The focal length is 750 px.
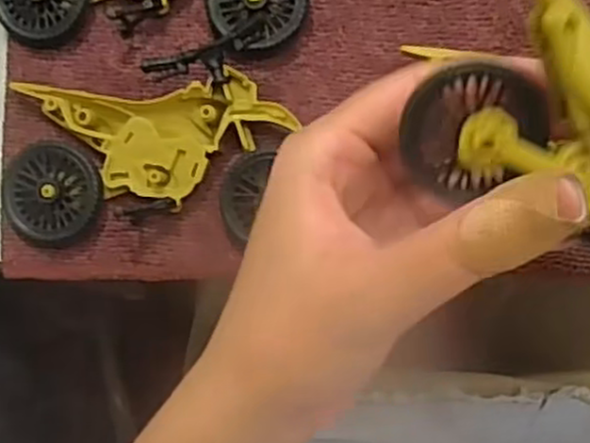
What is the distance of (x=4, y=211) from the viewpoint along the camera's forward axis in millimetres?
296

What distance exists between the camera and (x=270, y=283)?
199mm

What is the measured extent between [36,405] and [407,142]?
15.22 inches

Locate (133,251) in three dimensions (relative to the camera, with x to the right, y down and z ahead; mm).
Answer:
(-61, 12, 290)

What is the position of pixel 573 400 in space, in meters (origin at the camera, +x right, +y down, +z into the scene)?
(0.156, 0.100, 0.406)

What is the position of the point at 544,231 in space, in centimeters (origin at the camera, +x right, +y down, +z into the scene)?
(5.6, 0.2, 16.6)

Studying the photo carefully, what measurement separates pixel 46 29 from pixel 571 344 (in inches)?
13.82

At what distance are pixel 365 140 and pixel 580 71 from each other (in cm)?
6.0

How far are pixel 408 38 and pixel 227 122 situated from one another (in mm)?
75

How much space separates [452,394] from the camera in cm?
40.9

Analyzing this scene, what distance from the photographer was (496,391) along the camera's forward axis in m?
0.41

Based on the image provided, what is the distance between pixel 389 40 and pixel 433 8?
2.0cm

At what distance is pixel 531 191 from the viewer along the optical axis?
0.17 m

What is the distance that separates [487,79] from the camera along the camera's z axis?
0.636 feet

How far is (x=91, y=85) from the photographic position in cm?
30.0

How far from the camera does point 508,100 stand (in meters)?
0.20

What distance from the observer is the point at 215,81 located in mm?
281
